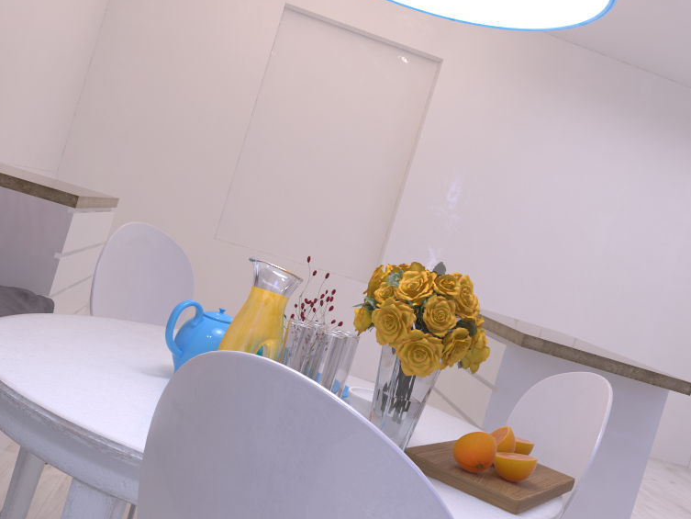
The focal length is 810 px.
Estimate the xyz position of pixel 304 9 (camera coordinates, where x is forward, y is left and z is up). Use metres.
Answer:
(5.92, 0.30, 1.81)

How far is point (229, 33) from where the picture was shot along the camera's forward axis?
230 inches

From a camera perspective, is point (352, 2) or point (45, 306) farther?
point (352, 2)

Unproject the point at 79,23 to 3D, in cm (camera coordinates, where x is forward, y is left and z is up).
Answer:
(511, 164, 146)

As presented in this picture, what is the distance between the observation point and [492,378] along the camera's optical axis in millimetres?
2866

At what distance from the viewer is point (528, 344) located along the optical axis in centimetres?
270

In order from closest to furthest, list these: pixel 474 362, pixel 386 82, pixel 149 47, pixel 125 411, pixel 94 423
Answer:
pixel 94 423 → pixel 125 411 → pixel 474 362 → pixel 149 47 → pixel 386 82

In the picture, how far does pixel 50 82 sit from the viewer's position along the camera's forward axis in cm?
487

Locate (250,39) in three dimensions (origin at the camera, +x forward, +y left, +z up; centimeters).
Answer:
(587, 68, 158)

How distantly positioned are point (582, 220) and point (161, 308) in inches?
178

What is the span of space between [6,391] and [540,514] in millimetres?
847

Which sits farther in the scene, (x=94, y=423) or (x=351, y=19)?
(x=351, y=19)

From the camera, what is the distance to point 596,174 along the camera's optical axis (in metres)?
6.30

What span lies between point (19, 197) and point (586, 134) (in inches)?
181

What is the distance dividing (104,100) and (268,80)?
3.84 ft

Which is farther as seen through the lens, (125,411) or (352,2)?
(352,2)

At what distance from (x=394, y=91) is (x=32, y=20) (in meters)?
2.80

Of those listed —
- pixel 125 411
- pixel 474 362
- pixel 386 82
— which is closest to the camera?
pixel 125 411

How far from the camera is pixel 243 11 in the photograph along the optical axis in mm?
5850

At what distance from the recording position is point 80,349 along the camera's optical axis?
5.04 ft

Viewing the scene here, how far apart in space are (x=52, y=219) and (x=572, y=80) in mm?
4514

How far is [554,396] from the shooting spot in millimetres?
1920

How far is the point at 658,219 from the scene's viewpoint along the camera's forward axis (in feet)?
21.0
